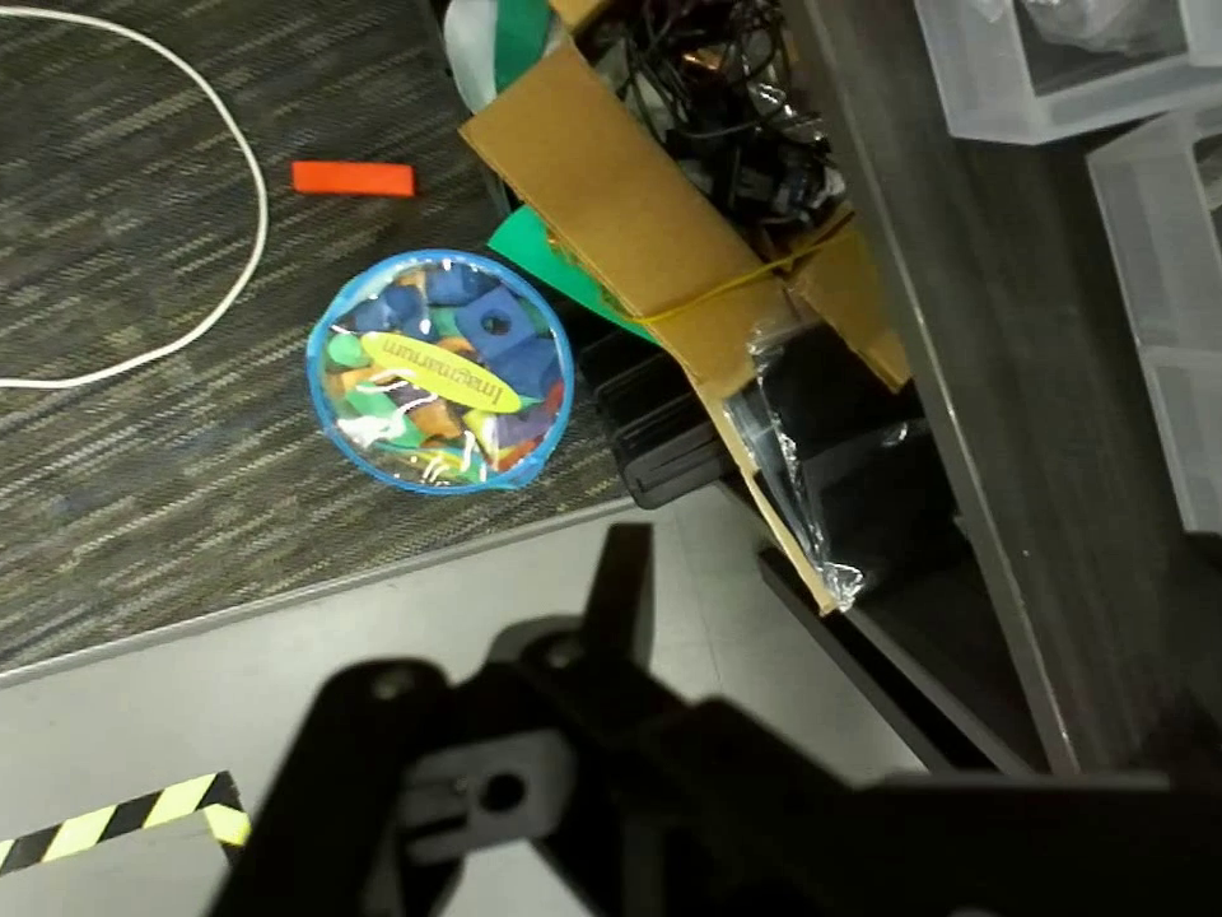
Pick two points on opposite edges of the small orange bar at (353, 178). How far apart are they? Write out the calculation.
Actual span ≈ 17.3 cm
Edge pixels: (290, 177), (416, 180)
Span in the image = sqrt((416 - 290)^2 + (180 - 177)^2) = 126 px
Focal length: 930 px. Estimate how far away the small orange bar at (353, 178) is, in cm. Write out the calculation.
Depth = focal length * actual span / span in the image = 930 * 17.3 / 126 = 127.7 cm
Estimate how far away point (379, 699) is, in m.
0.102
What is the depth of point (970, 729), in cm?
53.7
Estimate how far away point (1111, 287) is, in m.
0.375
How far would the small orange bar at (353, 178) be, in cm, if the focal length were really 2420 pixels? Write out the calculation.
Depth = focal length * actual span / span in the image = 2420 * 17.3 / 126 = 332.3 cm
